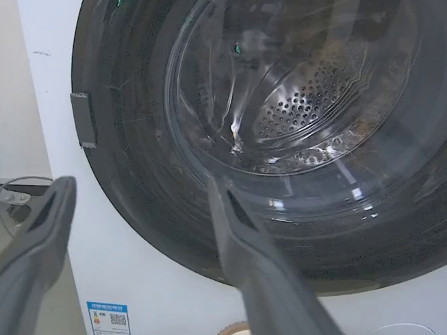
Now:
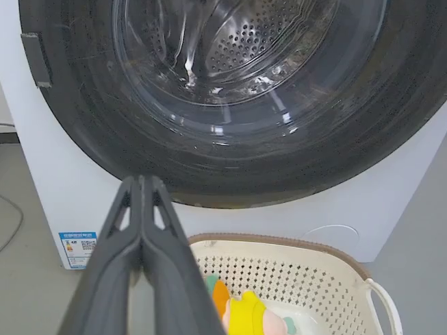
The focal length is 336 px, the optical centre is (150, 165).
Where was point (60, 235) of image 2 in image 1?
[88, 304]
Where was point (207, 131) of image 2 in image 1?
[264, 204]
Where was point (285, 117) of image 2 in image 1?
[355, 192]
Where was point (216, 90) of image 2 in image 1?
[273, 159]
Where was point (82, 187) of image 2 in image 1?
[116, 254]
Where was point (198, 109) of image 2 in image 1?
[254, 179]
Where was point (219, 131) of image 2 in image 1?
[279, 205]
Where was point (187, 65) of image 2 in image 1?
[234, 130]
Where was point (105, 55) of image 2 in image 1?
[153, 117]
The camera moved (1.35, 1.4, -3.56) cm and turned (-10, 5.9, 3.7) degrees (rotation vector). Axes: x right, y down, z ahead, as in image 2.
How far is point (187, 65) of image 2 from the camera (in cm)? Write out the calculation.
Same point in image 1: (234, 130)
Lens distortion: small
Corrected for the turn = (234, 130) rotated by (10, -5.9, -3.7) degrees = (196, 66)
Parallax in x = 196 - 187 = 9 px, too small to triangulate
Estimated depth ≈ 45.9 cm
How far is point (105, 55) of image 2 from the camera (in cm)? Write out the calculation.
Same point in image 1: (153, 117)
Lens distortion: small
Corrected for the turn = (153, 117) rotated by (10, -5.9, -3.7) degrees = (112, 56)
Parallax in x = 112 - 105 = 7 px, too small to triangulate
Estimated depth ≈ 41.0 cm
